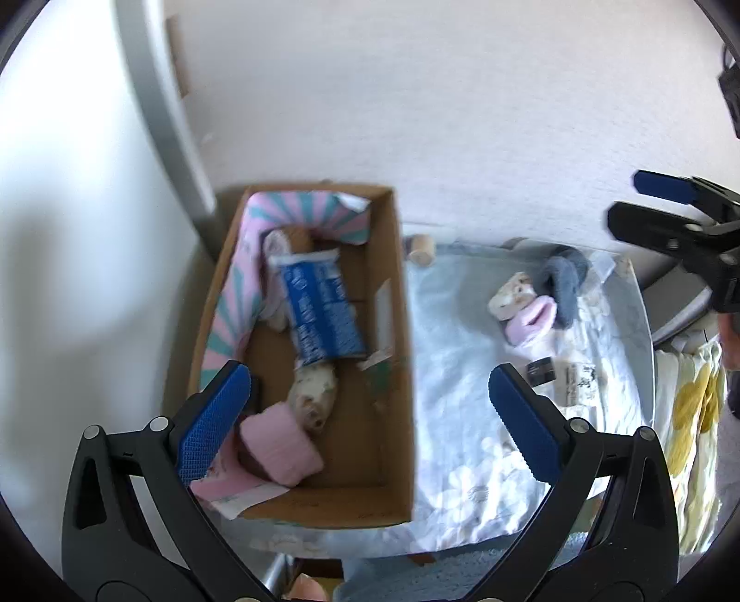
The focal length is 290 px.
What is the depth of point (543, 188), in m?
0.301
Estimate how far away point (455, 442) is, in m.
0.319
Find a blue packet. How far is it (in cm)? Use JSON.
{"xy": [319, 310], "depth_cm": 30.8}
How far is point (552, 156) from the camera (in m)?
0.254
